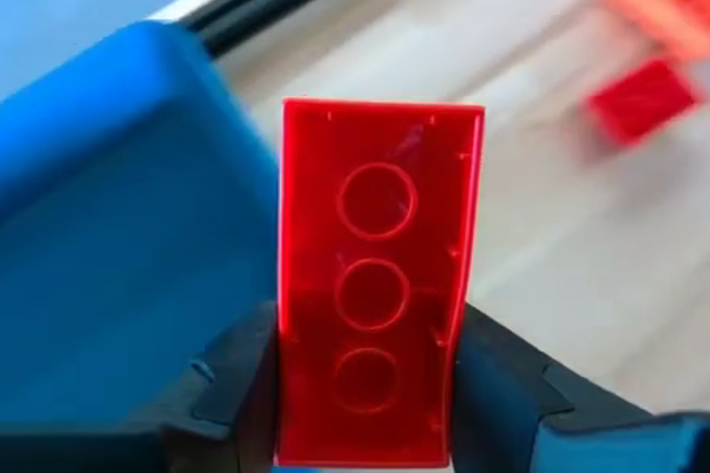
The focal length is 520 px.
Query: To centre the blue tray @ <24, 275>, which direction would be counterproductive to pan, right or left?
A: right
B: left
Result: A
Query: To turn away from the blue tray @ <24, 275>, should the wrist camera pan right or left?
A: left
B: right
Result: B
